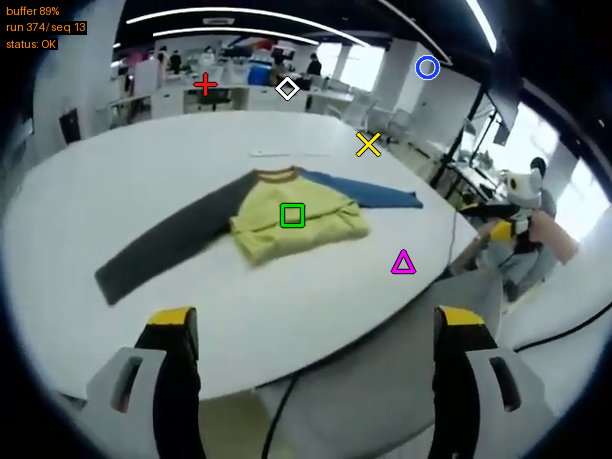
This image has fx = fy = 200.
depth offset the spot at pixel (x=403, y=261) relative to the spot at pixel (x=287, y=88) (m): -1.7
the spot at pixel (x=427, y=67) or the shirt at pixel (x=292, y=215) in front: shirt at pixel (x=292, y=215)
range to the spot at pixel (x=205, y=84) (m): 1.6
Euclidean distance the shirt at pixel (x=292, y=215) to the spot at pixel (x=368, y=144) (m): 0.8
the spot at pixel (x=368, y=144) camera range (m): 1.0
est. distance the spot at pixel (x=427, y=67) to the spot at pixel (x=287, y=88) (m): 3.6
